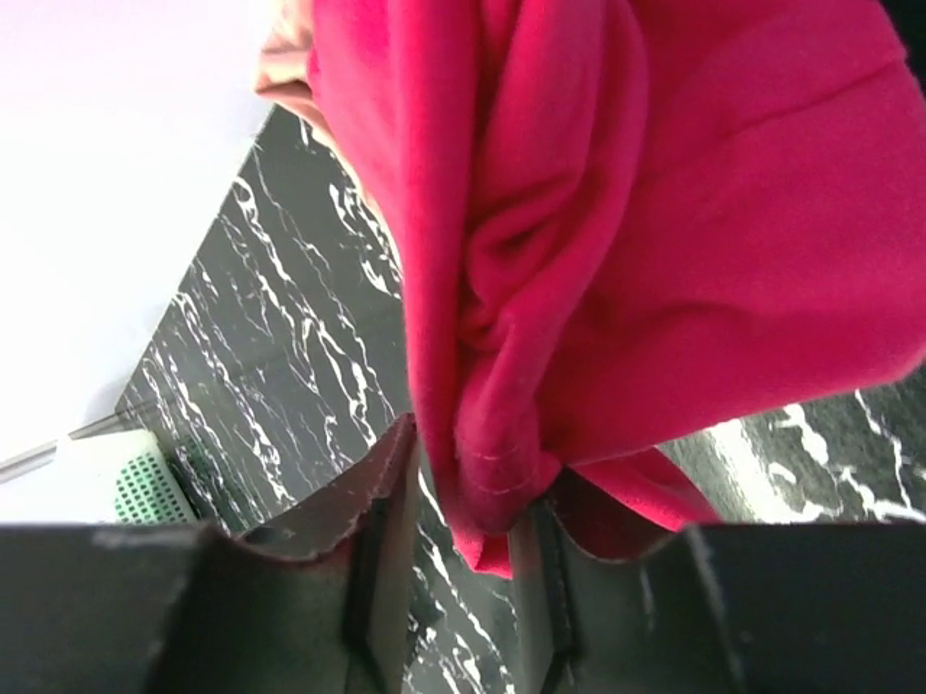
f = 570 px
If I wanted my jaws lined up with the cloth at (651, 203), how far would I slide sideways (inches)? Looks like 1.6 in right.
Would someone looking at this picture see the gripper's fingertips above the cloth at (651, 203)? No.
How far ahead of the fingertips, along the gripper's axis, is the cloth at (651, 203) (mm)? Approximately 19 mm.
